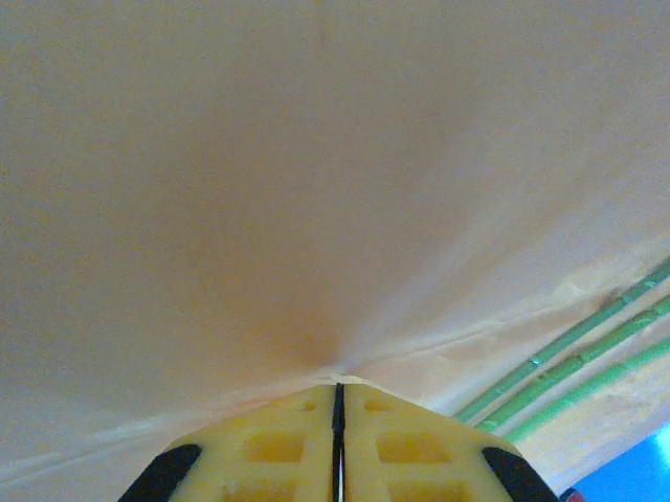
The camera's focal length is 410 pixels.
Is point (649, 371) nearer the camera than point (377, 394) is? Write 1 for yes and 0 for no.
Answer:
0
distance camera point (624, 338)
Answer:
Point (624, 338) sits 16.8 cm from the camera.
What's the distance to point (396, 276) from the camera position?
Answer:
From the viewpoint of this photo, point (396, 276) is 8.8 cm away.
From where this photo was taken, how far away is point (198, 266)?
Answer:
Relative to the camera, point (198, 266) sits at a depth of 6.4 cm.
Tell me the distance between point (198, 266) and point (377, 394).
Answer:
A straight line from point (198, 266) to point (377, 394) would be 4.4 cm long.
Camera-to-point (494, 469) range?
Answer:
Point (494, 469) lies at roughly 5.8 cm from the camera.
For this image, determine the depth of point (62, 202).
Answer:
The depth at point (62, 202) is 5.0 cm.
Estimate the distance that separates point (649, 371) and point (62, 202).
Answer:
As the crow flies, point (649, 371) to point (62, 202) is 25.8 cm.
